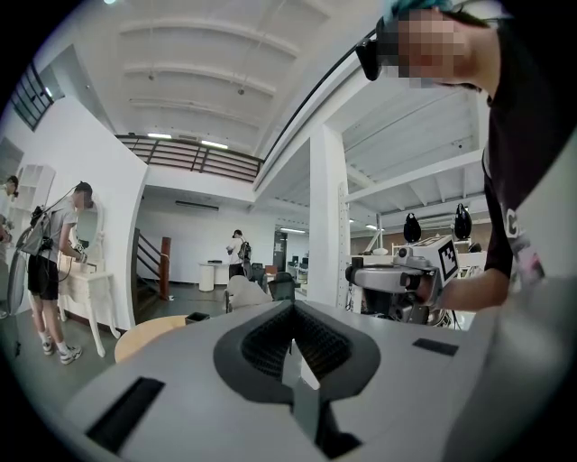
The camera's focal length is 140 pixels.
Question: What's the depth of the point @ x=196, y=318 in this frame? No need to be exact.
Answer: 0.5 m.

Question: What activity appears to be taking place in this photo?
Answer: Operating or testing handheld gripper devices.

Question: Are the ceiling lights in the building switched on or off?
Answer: The visible ceiling lights are switched on.

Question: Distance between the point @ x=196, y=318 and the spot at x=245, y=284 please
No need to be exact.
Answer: 1.0 m.

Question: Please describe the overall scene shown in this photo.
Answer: The photo is a wide-angle view of a bright, high-ceilinged indoor space with white walls, a railed upper level and a large white pillar. A person in a dark top leans in close on the right beside a handheld device, while other people stand on the left and in the background. A dark-edged gripper on a grey body fills the foreground, and a white table with slender legs stands against the wall on the left.

